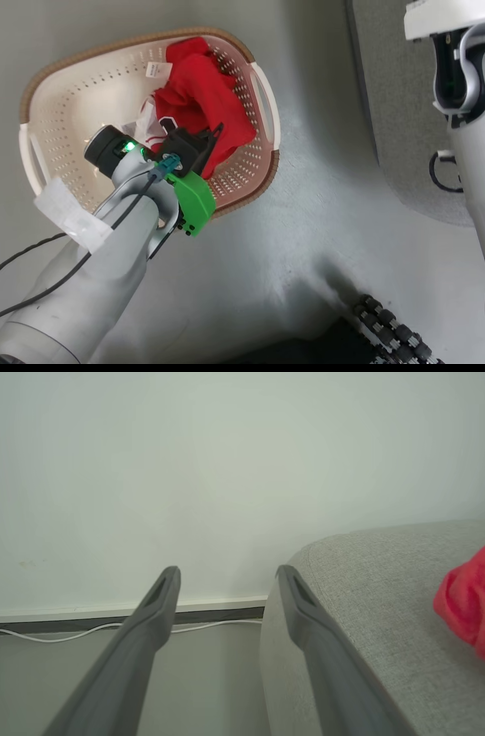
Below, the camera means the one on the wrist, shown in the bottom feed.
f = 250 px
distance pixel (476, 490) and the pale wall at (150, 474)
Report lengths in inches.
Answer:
21.1 inches or so.
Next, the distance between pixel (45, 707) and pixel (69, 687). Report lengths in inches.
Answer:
1.8 inches or so.
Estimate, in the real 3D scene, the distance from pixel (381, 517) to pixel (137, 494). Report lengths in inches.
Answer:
Best guess: 16.2 inches.
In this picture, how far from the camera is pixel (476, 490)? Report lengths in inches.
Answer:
Roughly 17.4 inches.
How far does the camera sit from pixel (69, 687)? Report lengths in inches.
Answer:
Roughly 16.9 inches from the viewpoint.
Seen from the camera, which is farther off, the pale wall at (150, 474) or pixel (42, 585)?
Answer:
The farther one is pixel (42, 585).
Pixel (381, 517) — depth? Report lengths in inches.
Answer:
Looks like 17.9 inches.
